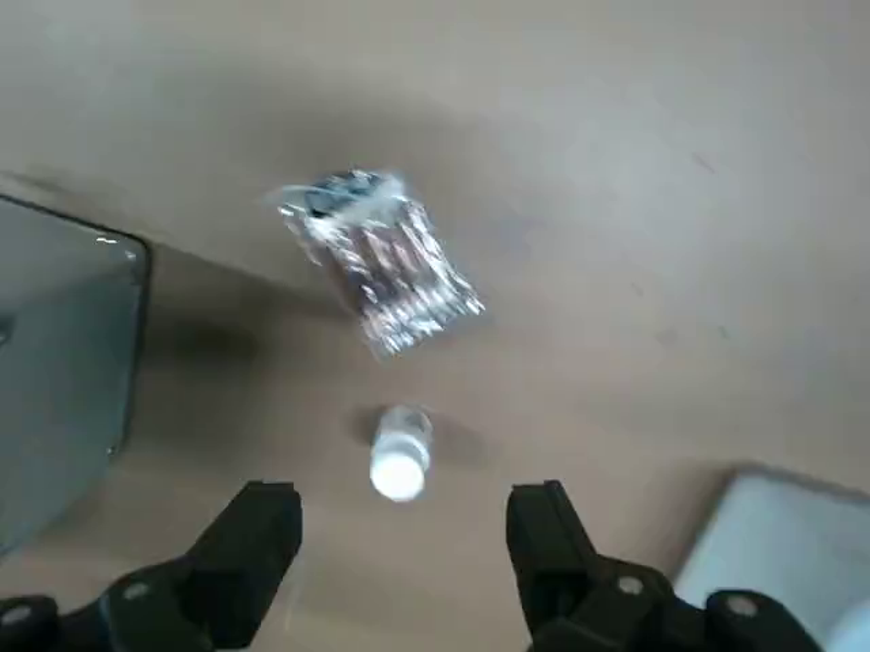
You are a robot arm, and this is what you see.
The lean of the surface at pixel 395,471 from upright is 70 deg.
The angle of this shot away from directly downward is 19 deg.
